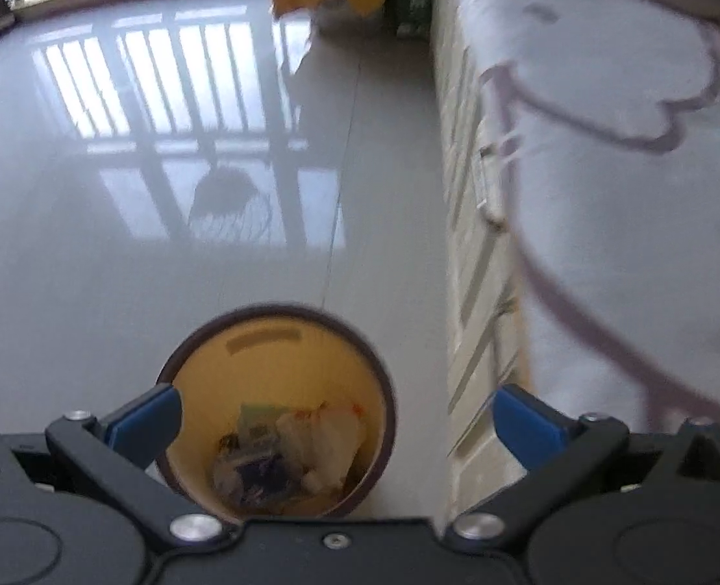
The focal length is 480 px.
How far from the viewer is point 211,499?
0.483 m

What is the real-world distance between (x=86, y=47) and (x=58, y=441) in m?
1.927

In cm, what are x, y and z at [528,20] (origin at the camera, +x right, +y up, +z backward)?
(13.4, 21.0, -31.8)

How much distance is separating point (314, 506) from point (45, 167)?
1.093 m

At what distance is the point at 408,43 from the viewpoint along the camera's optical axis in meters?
1.328

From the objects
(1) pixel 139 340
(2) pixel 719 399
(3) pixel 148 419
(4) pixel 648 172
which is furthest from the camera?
(1) pixel 139 340

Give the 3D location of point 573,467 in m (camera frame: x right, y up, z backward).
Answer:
(0.036, -0.030, -0.072)

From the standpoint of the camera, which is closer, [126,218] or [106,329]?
[106,329]

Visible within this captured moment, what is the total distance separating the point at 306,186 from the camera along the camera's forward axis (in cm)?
99.1

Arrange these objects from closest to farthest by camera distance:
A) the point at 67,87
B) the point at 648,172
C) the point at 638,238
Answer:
1. the point at 638,238
2. the point at 648,172
3. the point at 67,87

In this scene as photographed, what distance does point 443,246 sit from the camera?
0.897 meters

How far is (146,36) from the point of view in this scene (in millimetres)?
1441

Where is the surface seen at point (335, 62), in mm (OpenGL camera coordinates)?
(-67, 656, -1269)

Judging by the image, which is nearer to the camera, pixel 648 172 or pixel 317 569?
pixel 317 569

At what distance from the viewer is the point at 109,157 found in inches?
41.94

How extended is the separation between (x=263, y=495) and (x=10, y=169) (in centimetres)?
116.2

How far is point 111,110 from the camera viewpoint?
1183mm

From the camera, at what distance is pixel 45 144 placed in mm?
1118

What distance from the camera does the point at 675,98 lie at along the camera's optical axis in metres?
0.273

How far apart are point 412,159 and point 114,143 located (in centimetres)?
76.1

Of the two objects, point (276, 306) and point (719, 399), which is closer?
point (719, 399)

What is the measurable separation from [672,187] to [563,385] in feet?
0.462

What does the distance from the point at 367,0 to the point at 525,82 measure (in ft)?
3.746
